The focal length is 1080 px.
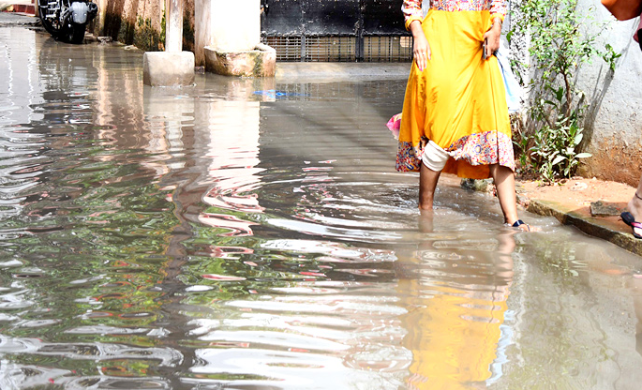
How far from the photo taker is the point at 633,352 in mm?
4064

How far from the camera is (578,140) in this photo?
6.77 meters

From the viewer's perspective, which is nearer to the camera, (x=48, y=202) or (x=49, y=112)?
(x=48, y=202)

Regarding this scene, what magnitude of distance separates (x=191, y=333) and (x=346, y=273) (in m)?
1.02

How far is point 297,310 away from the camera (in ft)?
14.7

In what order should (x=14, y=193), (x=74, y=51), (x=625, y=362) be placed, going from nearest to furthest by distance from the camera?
1. (x=625, y=362)
2. (x=14, y=193)
3. (x=74, y=51)

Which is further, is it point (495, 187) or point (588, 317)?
point (495, 187)

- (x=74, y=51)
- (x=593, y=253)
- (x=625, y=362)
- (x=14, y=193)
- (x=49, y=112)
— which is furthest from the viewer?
(x=74, y=51)

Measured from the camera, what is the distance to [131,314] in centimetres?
444

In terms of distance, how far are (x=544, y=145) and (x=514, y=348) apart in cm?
308

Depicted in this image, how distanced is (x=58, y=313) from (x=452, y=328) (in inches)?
62.2

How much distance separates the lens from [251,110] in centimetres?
1038

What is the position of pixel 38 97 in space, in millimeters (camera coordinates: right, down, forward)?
(-2751, -952, 10742)

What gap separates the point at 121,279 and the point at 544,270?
1984mm

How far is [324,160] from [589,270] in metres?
2.94

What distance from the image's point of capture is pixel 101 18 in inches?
724

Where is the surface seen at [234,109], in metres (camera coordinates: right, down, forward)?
(-0.82, -0.82, 10.43)

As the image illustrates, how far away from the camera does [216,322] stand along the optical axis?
14.3 feet

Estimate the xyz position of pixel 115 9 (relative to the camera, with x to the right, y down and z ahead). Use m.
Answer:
(-3.32, -3.00, 17.66)

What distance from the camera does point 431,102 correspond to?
19.2 ft

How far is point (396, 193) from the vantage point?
6734 mm

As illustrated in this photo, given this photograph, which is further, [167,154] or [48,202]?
[167,154]

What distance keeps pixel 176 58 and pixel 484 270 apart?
302 inches
